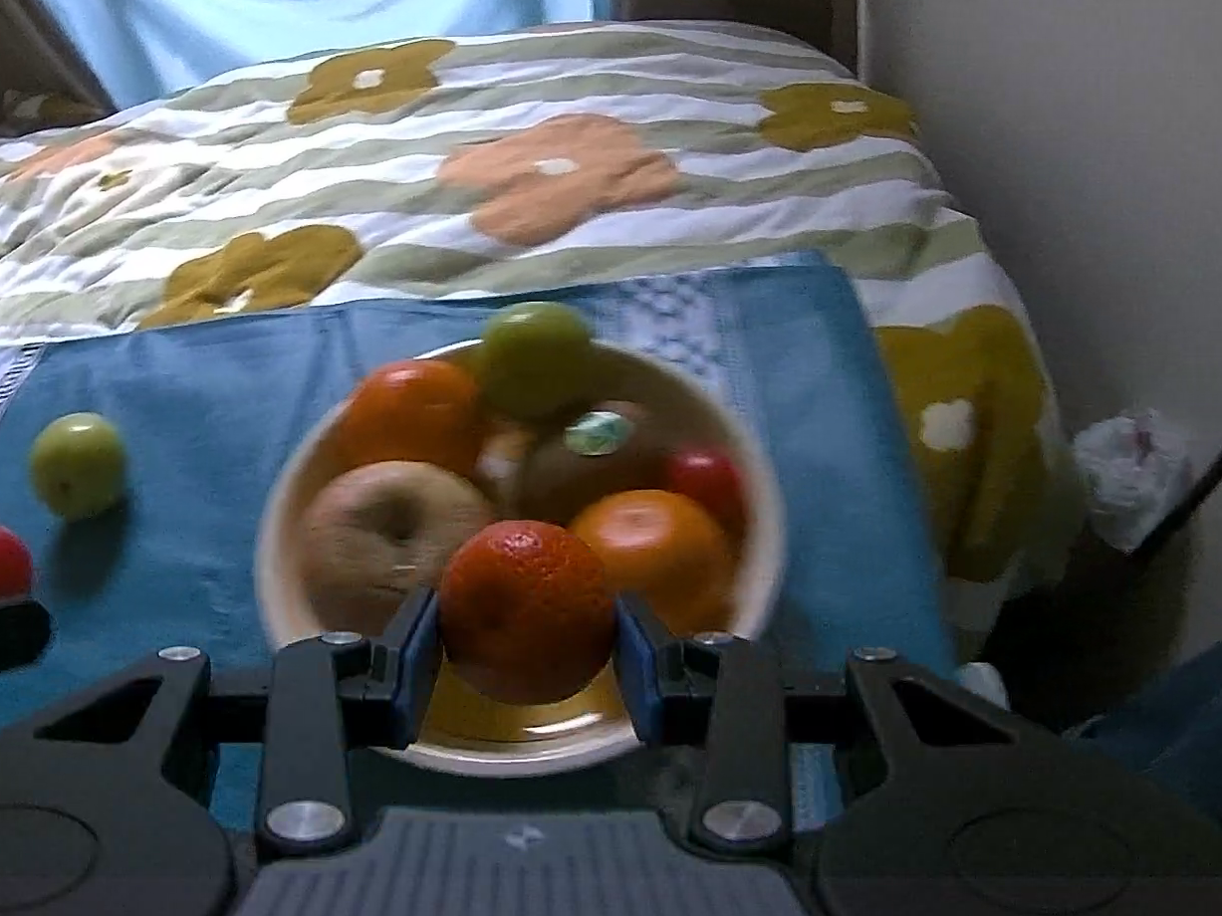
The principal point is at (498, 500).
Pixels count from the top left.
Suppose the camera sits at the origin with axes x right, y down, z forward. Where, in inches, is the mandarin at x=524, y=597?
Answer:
(0.0, 1.1, 4.8)
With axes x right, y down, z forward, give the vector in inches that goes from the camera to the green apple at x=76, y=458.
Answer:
(-8.5, 0.5, 12.5)
